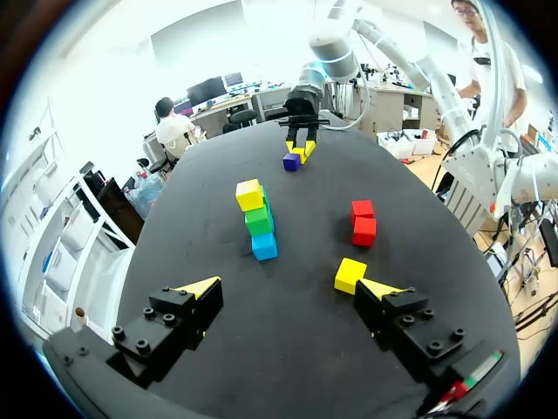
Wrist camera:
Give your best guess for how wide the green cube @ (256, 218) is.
0.034 m wide.
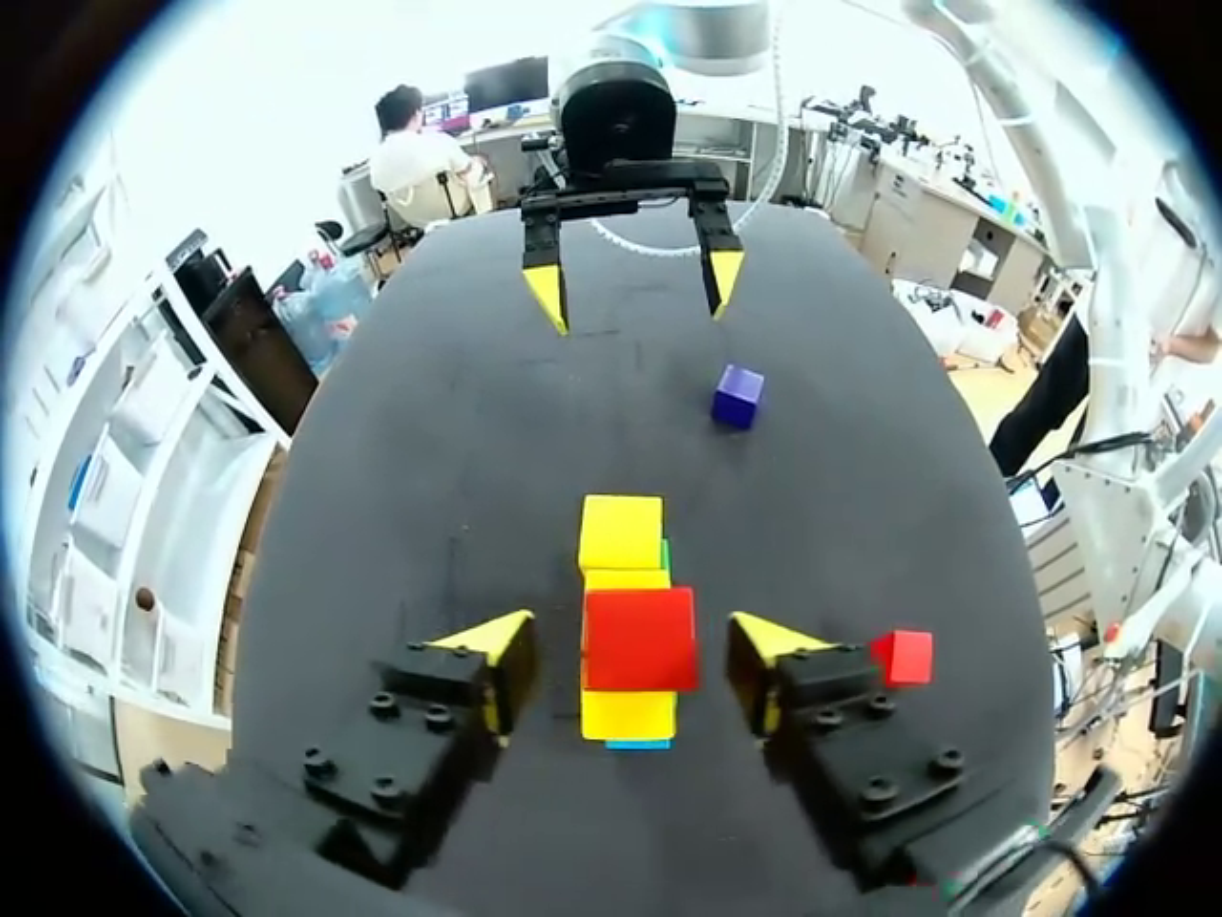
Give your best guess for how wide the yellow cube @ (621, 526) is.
0.031 m wide.
